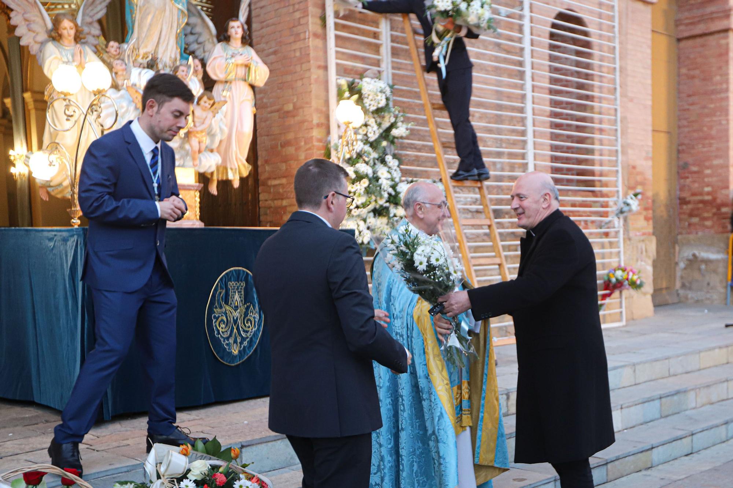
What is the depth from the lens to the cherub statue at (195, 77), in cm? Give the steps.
Edge pixels: (193, 56), (196, 98)
Real size across the line of sight: about 35.9 cm
Apparent size = sqrt((196 - 193)^2 + (98 - 56)^2) = 42 px
Focal length: about 770 px
Distance = focal length * real size / apparent size = 770 * 35.9 / 42 = 658.2 cm
